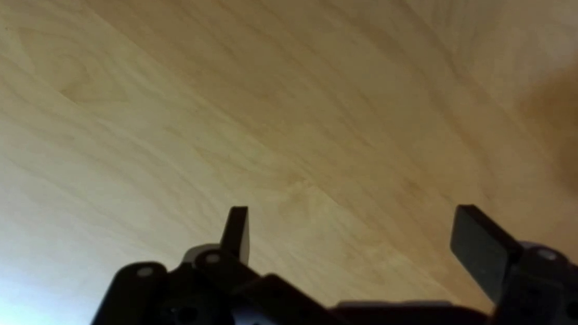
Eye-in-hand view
1. Point x=181, y=153 is how far from point x=228, y=286 (m)? Number only.
0.294
2. What depth does the camera see point x=371, y=55 at (m)? Number only.
0.374
3. Report the depth value at point x=181, y=153. (in m) Number only.
0.377
4. From where the camera is, is point x=389, y=5 the more distant one compared to point x=409, y=168?
No.
5. depth from camera for point x=228, y=286
(in m) Number only.
0.100
6. What distance separates point x=346, y=281 from the camera (m)? Number only.
0.458
